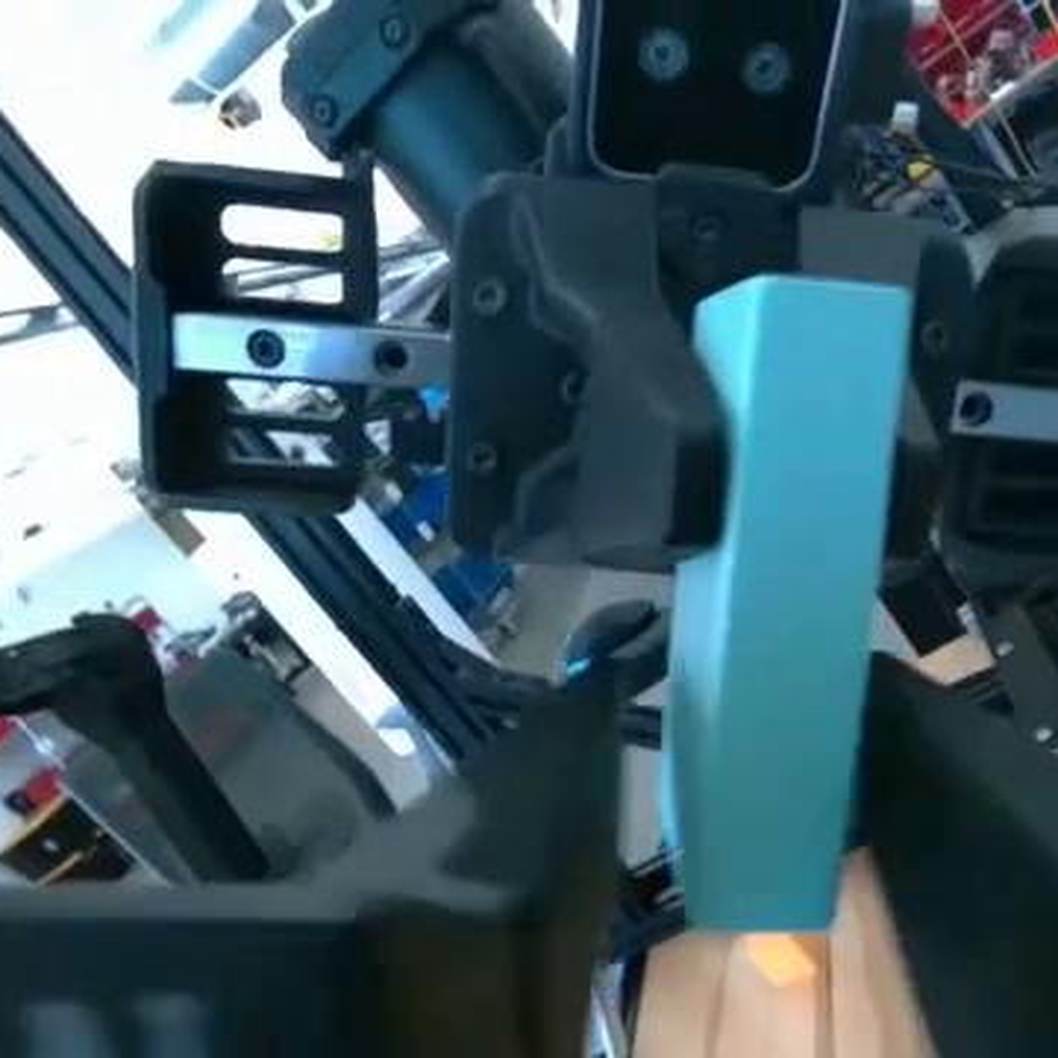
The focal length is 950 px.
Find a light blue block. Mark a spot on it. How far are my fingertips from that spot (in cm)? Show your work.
Where the fingertips would meet: at (740, 699), depth ≈ 10.9 cm
Light blue block: at (797, 336), depth ≈ 8.2 cm
Ahead = object depth - fingertip depth = 8.2 - 10.9 = -2.7 cm
Right of the fingertips ≈ 0.2 cm
Down from the fingertips ≈ -3.6 cm
Distance = sqrt(ahead^2 + right^2 + down^2) = sqrt((-2.7)^2 + 0.2^2 + (-3.6)^2) = 4.5 cm
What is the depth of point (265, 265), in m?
0.17
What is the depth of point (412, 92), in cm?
21.7
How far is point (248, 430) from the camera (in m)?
0.17
